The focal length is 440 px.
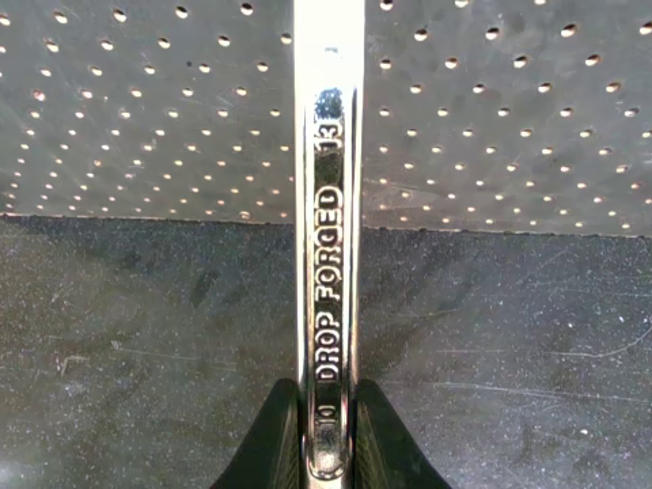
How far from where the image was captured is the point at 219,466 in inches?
9.70

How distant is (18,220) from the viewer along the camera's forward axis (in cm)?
33.3

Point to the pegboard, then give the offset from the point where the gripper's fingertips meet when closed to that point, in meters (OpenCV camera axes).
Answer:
(542, 124), offset (0.100, -0.091, 0.105)

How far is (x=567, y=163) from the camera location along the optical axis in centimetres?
22.3

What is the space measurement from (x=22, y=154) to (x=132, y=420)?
6.94 inches

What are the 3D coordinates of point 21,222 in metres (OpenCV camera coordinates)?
(-0.236, -0.017, 0.332)

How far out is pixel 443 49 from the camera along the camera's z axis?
0.173 meters

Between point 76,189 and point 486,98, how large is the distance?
26.2cm

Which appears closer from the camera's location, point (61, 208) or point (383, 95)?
point (383, 95)

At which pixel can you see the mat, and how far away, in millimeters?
(95,355), 282 millimeters

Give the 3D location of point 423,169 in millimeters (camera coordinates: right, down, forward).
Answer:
(52, -40, 238)

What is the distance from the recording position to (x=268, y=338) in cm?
27.4

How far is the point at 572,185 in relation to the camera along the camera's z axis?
0.776 feet

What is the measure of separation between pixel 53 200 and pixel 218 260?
13.0 cm

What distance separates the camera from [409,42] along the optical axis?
0.172 meters

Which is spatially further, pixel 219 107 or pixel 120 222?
pixel 120 222

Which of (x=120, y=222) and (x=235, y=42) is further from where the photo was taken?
(x=120, y=222)

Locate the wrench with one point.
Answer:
(328,245)

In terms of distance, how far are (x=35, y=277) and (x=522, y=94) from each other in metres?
0.329

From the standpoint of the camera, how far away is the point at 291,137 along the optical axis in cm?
22.6
